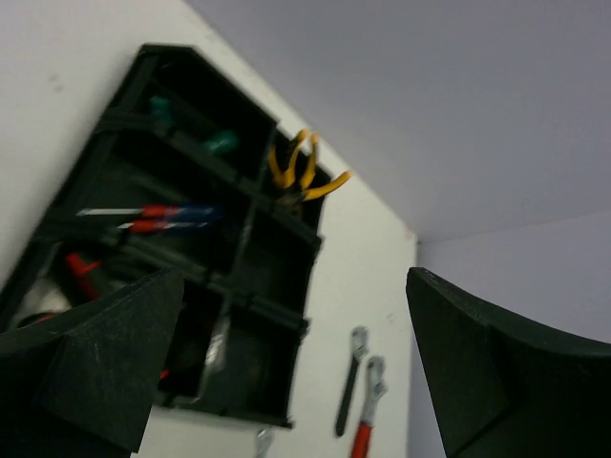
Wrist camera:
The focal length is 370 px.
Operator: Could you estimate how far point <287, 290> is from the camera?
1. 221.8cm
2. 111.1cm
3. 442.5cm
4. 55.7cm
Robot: 4
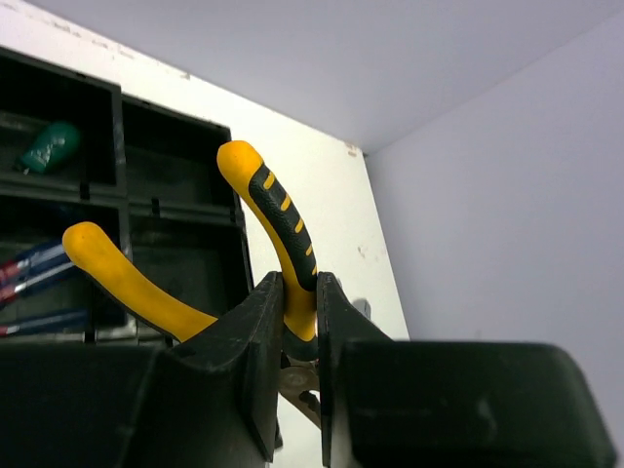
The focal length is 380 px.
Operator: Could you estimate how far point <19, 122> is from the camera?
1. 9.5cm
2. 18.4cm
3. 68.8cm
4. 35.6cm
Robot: 4
